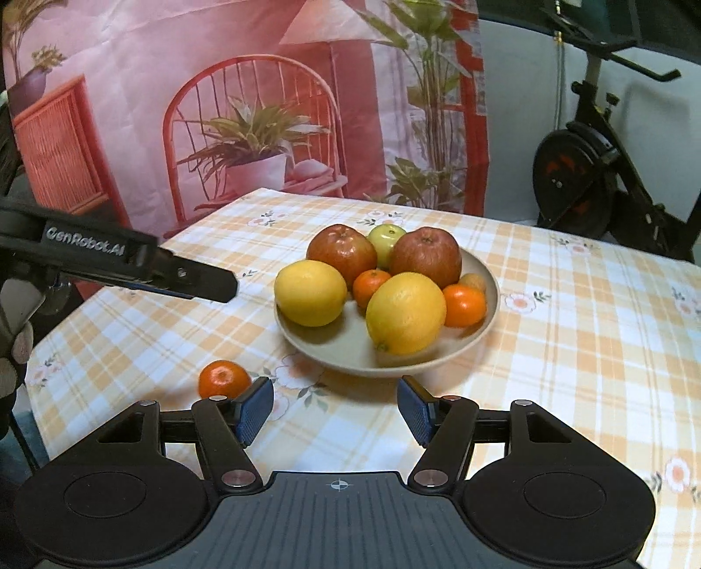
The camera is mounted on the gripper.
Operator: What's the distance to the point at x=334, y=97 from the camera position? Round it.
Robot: 26 inches
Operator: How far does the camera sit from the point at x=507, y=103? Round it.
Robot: 42 inches
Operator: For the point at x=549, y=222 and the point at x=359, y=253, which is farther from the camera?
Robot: The point at x=549, y=222
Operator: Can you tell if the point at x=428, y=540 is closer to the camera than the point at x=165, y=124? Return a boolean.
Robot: True
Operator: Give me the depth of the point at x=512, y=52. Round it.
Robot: 36 inches
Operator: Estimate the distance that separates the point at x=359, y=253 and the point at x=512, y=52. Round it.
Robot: 56 inches
